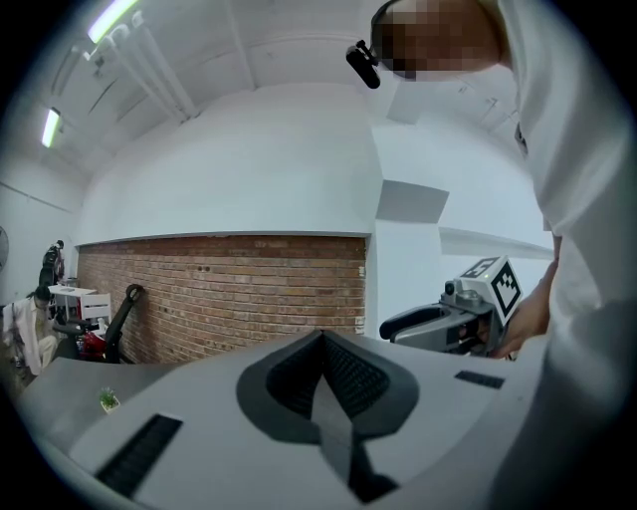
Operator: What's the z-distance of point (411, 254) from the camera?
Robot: 725 millimetres
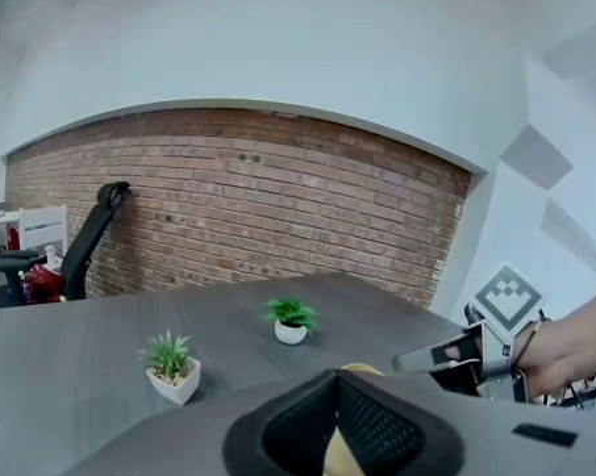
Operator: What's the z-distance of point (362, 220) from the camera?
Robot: 917 millimetres
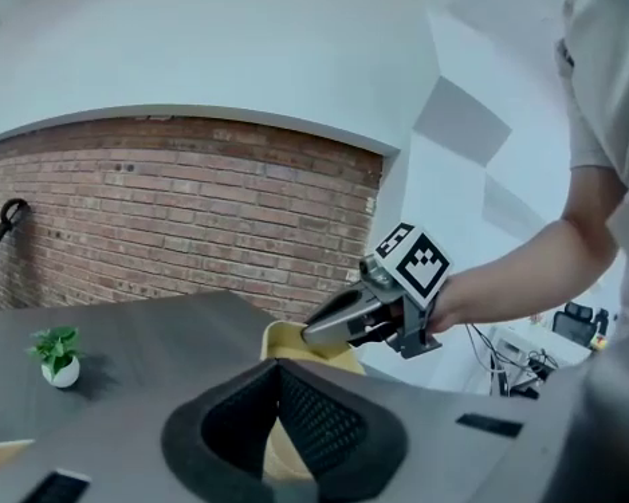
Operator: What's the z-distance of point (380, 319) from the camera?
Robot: 228 millimetres
